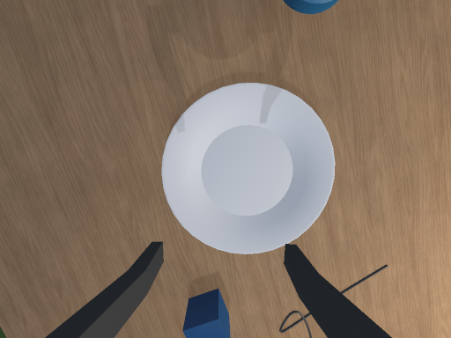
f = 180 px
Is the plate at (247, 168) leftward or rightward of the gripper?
right
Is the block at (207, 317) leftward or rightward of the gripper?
left
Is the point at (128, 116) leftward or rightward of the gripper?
left
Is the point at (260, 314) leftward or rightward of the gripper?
right
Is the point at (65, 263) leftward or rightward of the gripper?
left
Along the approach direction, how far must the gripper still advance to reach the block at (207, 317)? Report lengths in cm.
about 8.6 cm
